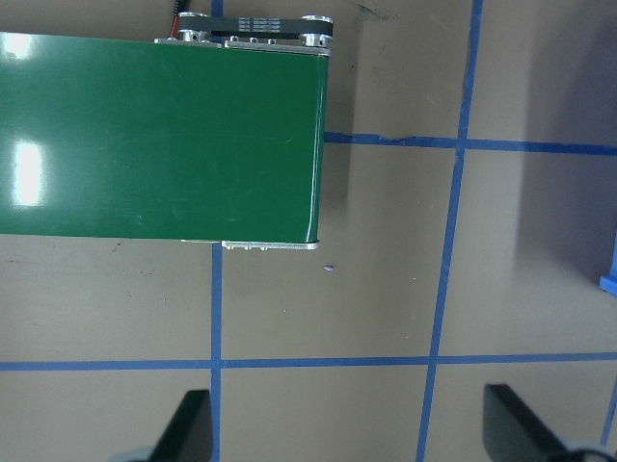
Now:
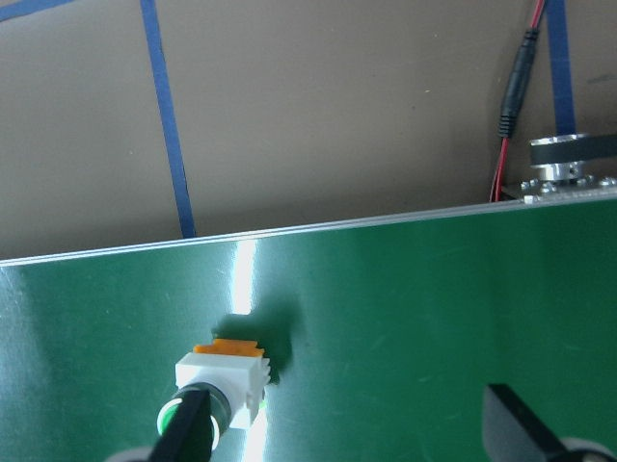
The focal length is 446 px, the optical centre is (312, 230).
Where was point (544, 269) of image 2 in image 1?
[163, 87]
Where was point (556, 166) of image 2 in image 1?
[189, 31]
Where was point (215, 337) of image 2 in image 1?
out of view
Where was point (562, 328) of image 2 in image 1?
[171, 125]
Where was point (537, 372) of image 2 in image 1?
[154, 152]
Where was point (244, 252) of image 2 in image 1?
out of view
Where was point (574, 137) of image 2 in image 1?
[200, 14]
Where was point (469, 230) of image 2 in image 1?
[120, 53]
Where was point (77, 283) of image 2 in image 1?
out of view
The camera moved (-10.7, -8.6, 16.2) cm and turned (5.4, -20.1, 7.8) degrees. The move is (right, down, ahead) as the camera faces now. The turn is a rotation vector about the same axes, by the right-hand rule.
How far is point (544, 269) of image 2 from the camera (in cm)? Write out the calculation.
Match in image 1: (163, 87)
Lens distortion: small
With the camera's turn undone = (163, 87) rotated by (-5.4, 20.1, -7.8) degrees = (312, 148)
Disparity in x = 312 - 544 = -232 px
Pixels from centre = 312 - 312 = 0 px
Depth = (focal length * move right - pixels from centre * move ahead) / disparity = (446 * (-10.7) - 0 * 16.2) / (-232) = (-4772.2 - 0) / (-232) = -4772.2 / (-232) = 20.6 cm
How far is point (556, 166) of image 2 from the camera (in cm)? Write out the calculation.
Match in image 1: (189, 31)
Lens distortion: small
With the camera's turn undone = (189, 31) rotated by (-5.4, 20.1, -7.8) degrees = (329, 93)
Disparity in x = 329 - 556 = -227 px
Pixels from centre = 329 - 312 = 17 px
Depth = (focal length * move right - pixels from centre * move ahead) / disparity = (446 * (-10.7) - 17 * 16.2) / (-227) = (-4772.2 - 275.4) / (-227) = -5047.6 / (-227) = 22.2 cm
